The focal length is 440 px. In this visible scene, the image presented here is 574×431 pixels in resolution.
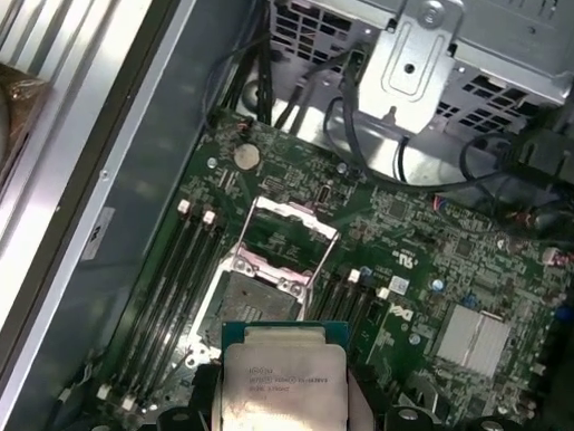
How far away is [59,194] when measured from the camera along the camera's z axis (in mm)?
359

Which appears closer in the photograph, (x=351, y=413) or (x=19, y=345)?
(x=351, y=413)

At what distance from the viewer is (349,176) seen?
1.138ft

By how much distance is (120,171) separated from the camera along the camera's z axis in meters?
0.196

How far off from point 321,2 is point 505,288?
24.7 centimetres

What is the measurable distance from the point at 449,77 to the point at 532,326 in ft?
0.649

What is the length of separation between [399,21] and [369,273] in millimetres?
173

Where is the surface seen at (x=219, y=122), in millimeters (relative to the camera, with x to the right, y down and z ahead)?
(-54, -73, 345)

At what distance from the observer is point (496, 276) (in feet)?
1.135

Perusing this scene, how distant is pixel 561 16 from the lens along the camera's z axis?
27.5 centimetres

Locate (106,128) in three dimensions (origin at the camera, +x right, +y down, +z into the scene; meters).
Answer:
(-0.080, -0.039, 0.192)

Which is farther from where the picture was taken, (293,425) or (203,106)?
(203,106)

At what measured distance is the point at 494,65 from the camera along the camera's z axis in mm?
275

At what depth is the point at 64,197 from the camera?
7.42 inches

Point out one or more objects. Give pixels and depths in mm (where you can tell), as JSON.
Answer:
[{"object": "cpu", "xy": [281, 402], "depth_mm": 152}, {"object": "cover", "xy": [300, 217]}]

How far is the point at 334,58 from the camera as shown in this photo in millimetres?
333

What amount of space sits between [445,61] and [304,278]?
0.172 meters

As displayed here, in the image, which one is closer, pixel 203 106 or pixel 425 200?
pixel 203 106
